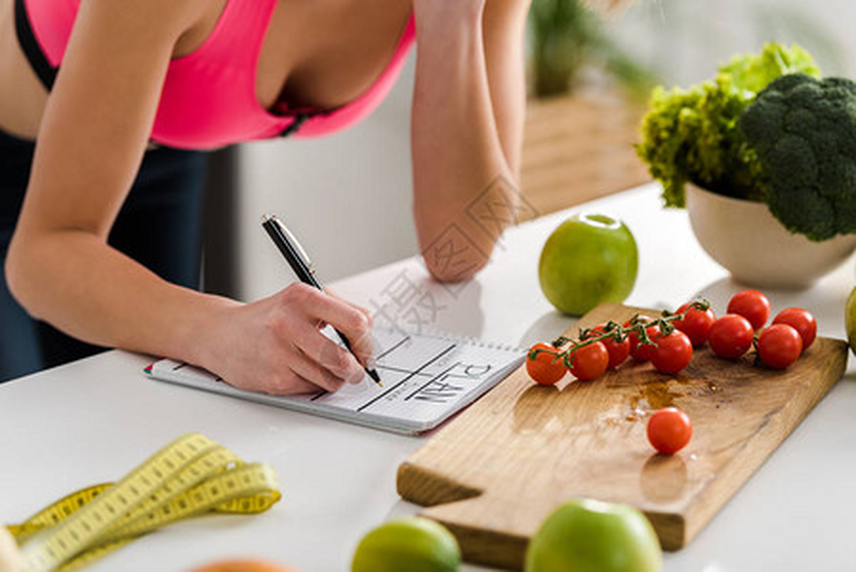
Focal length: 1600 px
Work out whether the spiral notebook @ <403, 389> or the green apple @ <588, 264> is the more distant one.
My answer is the green apple.
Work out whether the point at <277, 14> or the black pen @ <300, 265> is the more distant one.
My answer is the point at <277, 14>.
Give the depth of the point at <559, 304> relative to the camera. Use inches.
It's about 43.3 inches away.
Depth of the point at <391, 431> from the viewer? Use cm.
90.8 centimetres, roughly.
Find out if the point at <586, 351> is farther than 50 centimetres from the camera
yep
